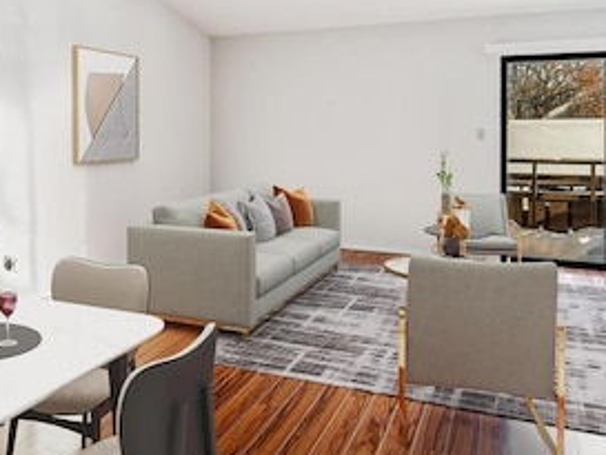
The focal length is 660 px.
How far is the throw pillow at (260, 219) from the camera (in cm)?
520.7
